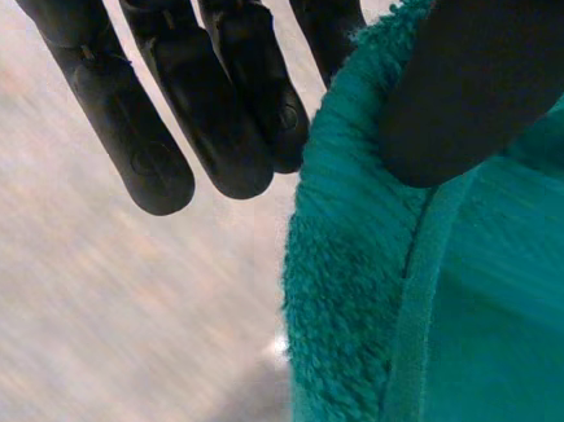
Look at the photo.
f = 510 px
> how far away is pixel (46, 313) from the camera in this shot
It's 535 mm away.
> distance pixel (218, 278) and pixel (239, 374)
approx 117 mm
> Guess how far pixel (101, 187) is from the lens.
Close to 537 mm.
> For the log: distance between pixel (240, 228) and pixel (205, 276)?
Roughly 66 mm in a straight line.
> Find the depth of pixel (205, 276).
Somewhere near 576 mm.
